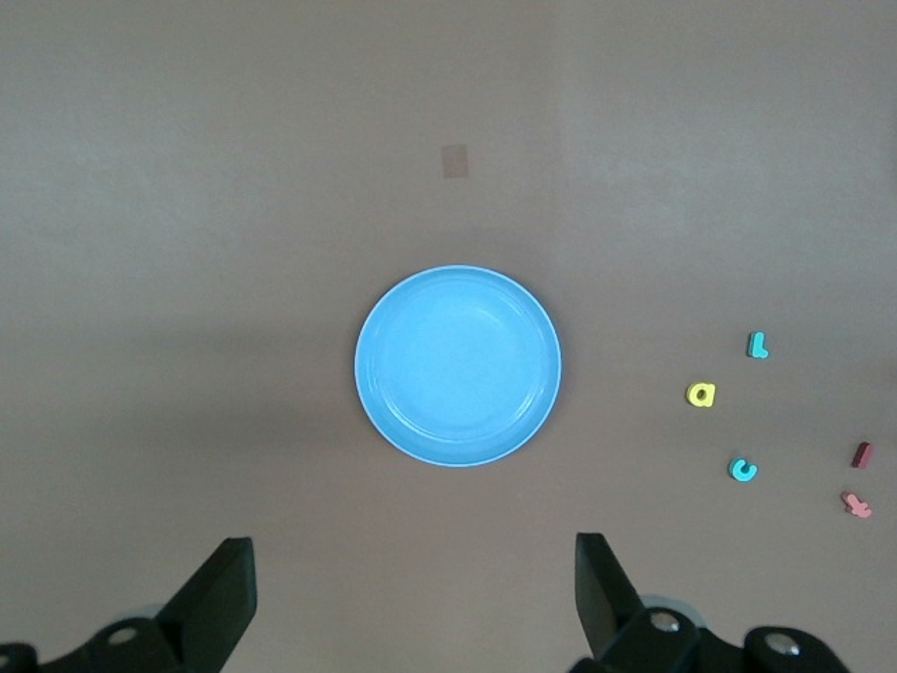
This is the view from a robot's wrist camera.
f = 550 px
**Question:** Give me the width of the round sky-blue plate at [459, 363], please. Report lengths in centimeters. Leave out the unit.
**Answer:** 20.0

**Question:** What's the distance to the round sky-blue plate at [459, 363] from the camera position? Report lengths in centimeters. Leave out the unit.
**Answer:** 54.2

